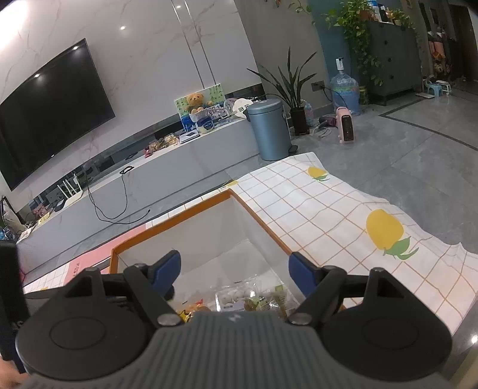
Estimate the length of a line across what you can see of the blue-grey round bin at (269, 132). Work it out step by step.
Actual size ≈ 22.9 cm
Opposite edges: (254, 134), (287, 125)
Apparent size = sqrt((287 - 254)^2 + (134 - 125)^2) = 34 px
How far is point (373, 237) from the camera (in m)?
0.300
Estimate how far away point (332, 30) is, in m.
1.566
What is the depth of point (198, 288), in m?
0.333
